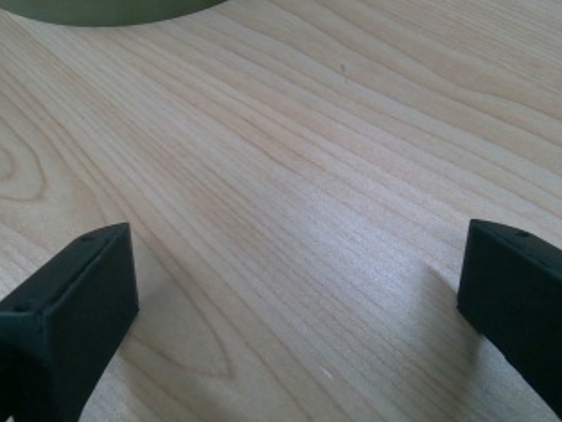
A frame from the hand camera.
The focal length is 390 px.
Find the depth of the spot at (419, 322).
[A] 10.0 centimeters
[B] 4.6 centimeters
A
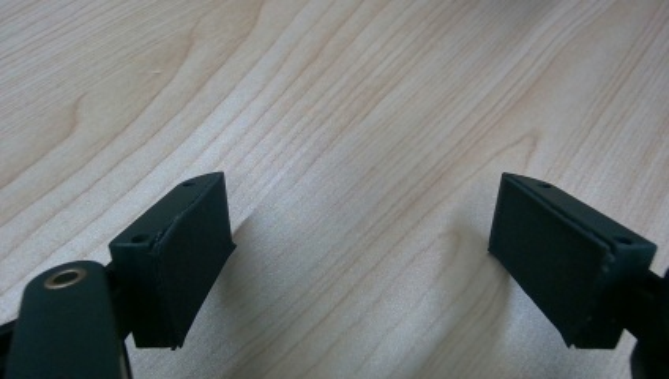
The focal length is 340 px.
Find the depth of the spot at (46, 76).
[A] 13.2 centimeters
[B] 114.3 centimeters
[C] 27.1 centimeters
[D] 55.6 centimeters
A
